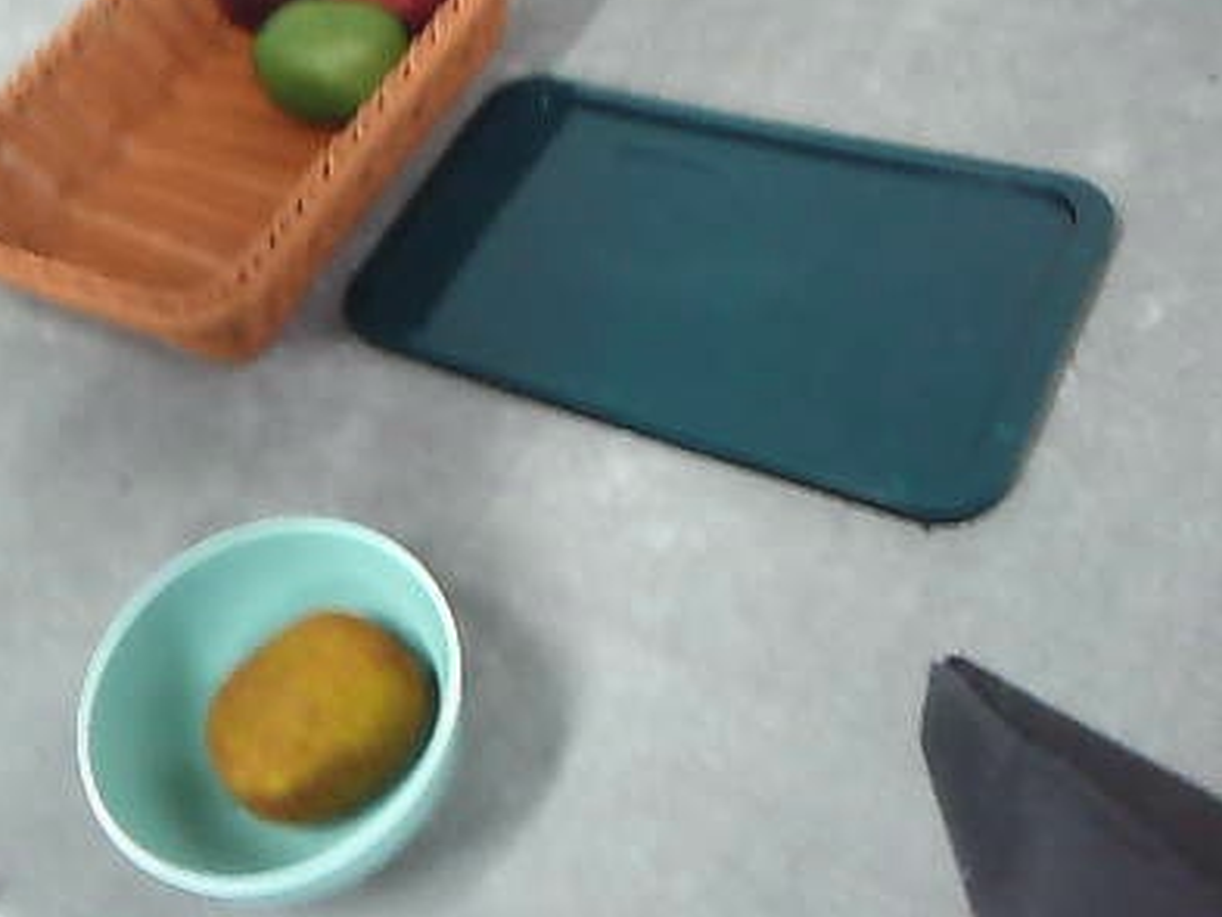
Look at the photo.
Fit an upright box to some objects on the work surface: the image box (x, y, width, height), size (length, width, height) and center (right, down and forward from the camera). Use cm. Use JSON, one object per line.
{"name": "mint green bowl", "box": [78, 516, 385, 385], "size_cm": [11.9, 11.6, 5.2], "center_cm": [-10.2, 8.6, 44.1]}

